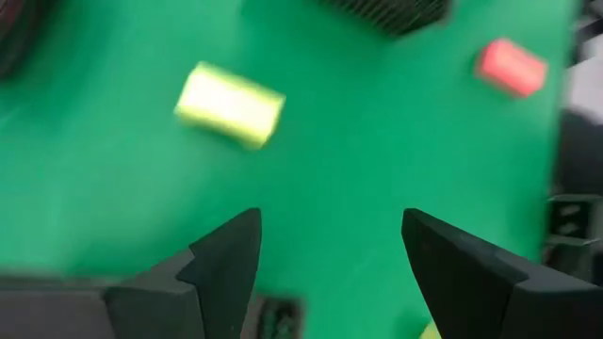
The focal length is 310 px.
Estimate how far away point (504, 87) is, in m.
0.321
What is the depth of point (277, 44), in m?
0.257
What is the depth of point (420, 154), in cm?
29.1
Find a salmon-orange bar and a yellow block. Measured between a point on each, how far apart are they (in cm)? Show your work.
Salmon-orange bar: at (512, 67), depth ≈ 30.7 cm
Yellow block: at (224, 103), depth ≈ 21.7 cm
Offset in the image plane ≈ 27.4 cm
Depth offset = 30.7 − 21.7 = 9.0 cm
Distance = √(offset in the image plane² + depth offset²) = √(27.4² + 9.0²) = 28.8 cm
